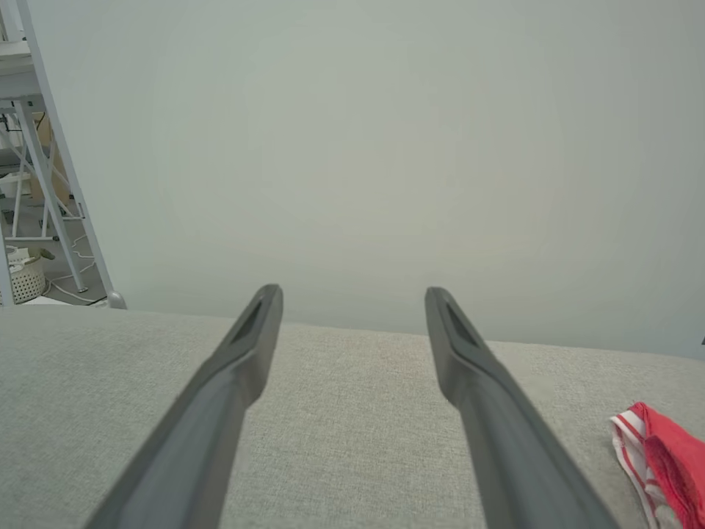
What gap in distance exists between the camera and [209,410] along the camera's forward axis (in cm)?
7.3

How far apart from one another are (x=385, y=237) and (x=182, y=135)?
0.401 meters

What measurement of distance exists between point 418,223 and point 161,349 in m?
0.406

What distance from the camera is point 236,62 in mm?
552

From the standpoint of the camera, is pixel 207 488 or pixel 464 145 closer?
pixel 207 488

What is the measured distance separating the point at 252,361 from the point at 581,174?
559mm

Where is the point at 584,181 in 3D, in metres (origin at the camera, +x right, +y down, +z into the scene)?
(0.322, -0.115, 0.507)

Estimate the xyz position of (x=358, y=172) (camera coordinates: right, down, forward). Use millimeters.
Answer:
(9, -147, 576)

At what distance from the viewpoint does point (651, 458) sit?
238 mm

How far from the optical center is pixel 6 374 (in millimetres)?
370

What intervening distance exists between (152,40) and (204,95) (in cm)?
12.1

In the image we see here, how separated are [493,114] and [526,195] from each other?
12.5cm

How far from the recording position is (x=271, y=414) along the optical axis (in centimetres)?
31.7

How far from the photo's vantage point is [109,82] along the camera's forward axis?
0.618 m

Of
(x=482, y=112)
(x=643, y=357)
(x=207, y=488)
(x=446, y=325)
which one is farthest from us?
(x=482, y=112)

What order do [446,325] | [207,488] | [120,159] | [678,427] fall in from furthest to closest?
[120,159], [678,427], [446,325], [207,488]

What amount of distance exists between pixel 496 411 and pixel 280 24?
60.0cm

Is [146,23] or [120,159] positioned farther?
[120,159]

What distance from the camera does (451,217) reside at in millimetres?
570

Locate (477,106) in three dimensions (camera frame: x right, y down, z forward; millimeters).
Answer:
(172, -217, 500)

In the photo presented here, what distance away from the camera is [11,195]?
2289 millimetres

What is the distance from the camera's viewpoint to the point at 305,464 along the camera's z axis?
270mm
